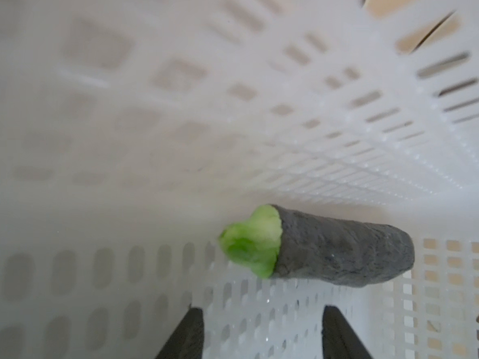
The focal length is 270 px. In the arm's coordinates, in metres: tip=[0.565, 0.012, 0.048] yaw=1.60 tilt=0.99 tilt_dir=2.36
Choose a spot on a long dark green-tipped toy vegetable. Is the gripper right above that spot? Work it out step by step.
Long dark green-tipped toy vegetable: pixel (281, 245)
Spot straight below the gripper: (216, 307)
Gap right in the image ≈ 0.010 m
Gap up in the image ≈ 0.025 m
Image right, in the arm's axes = (cos(yaw), sin(yaw)) = (cos(1.60), sin(1.60)) = (-0.029, 1.000)
Image up, in the arm's axes = (-sin(yaw), cos(yaw)) = (-1.000, -0.029)
Move = gap right · image right + gap up · image up = 0.010 · (-0.029, 1.000) + 0.025 · (-1.000, -0.029) = (-0.025, 0.009) m
New position = tip + move = (0.565, 0.012) + (-0.025, 0.009) = (0.540, 0.021) m
Length of the move = √((-0.025)² + 0.009²) = 0.027 m
Lined up (within 0.02 m)? 0.027 ≥ 0.02, so no
